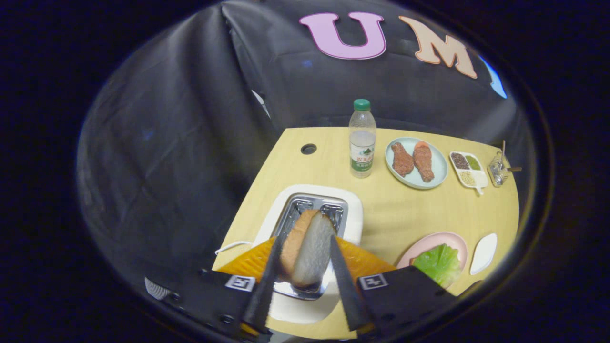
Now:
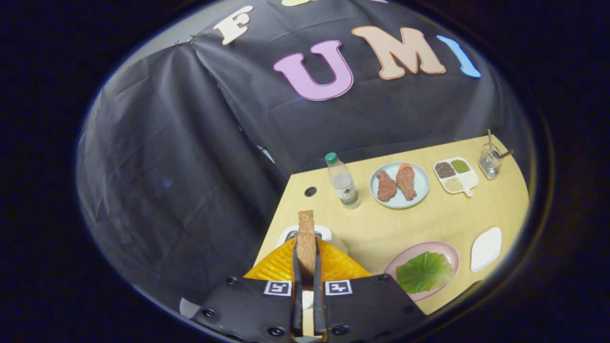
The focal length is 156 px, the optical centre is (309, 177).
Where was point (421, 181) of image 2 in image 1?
[438, 164]
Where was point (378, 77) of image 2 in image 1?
[412, 56]
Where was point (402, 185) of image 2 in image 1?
[420, 163]
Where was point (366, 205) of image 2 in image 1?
[378, 175]
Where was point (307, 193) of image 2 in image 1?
[303, 150]
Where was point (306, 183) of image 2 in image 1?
[304, 139]
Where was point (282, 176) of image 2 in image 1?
[274, 128]
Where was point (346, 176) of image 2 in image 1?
[367, 135]
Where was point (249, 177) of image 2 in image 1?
[235, 126]
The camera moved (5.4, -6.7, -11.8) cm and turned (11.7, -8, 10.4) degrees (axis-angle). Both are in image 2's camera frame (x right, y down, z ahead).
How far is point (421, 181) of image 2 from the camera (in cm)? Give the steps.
Same point in image 1: (438, 164)
Lens distortion: too large to triangulate
Estimated depth ≈ 42.8 cm
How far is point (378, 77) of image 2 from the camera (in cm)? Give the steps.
Same point in image 1: (412, 56)
Lens distortion: too large to triangulate
Estimated depth ≈ 45.8 cm
